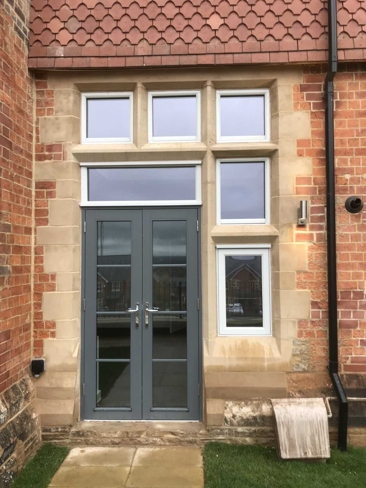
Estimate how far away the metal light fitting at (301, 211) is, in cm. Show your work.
Edge pixels: (302, 200), (301, 226)
Physical size ≈ 27.7 cm
Size in pixels = √((302 - 301)² + (226 - 200)²) = 26 px
Focal length ≈ 330 px
Depth = focal length · physical size / size in pixels = 330 · 27.7 / 26 = 351.6 cm
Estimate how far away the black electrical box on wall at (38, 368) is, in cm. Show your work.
Edge pixels: (37, 357), (37, 377)
Physical size ≈ 21.1 cm
Size in pixels = 377 - 357 = 20 px
Depth = focal length · physical size / size in pixels = 330 · 21.1 / 20 = 348.2 cm
